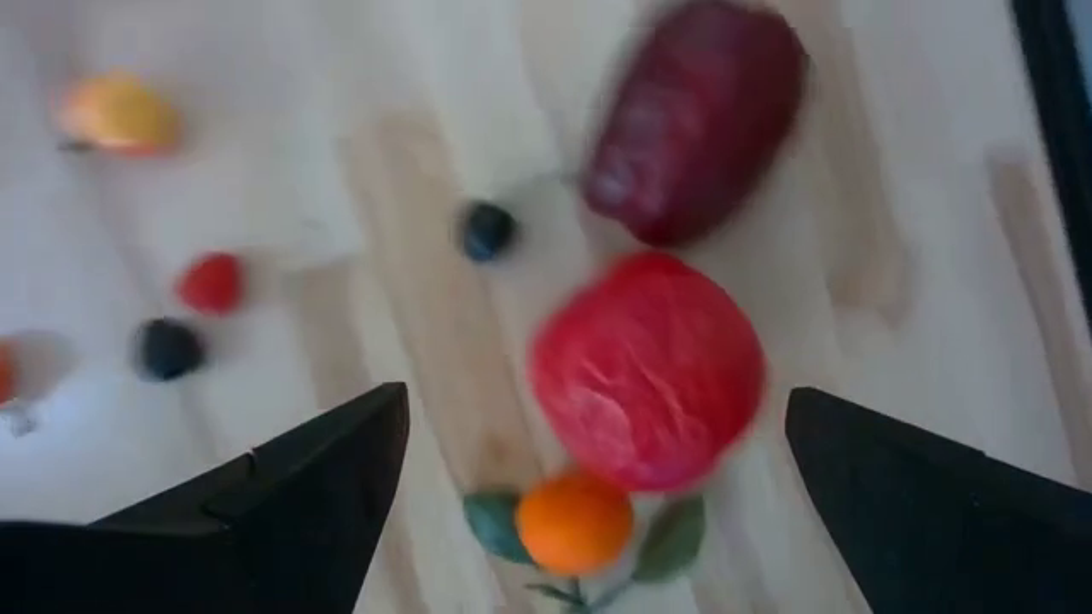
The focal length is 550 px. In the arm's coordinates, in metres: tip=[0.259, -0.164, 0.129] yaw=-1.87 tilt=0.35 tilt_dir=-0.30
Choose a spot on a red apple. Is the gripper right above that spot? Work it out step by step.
Red apple: at (649, 367)
Spot straight below the gripper: (585, 375)
Offset right in the picture ≈ 0.018 m
Offset up in the picture ≈ 0.002 m
Picture right, in the arm's axes = (cos(yaw), sin(yaw)) = (cos(-1.87), sin(-1.87)) = (-0.295, -0.956)
Picture up, in the arm's axes = (-sin(yaw), cos(yaw)) = (0.956, -0.295)
Move = offset right × picture right + offset up × picture up = 0.018 × (-0.295, -0.956) + 0.002 × (0.956, -0.295) = (-0.003, -0.018) m
Target = tip + move = (0.259, -0.164) + (-0.003, -0.018) = (0.256, -0.182) m
Distance to move = √((-0.003)² + (-0.018)²) = 0.018 m
Lined up (within 0.02 m)? 0.018 < 0.02, so yes
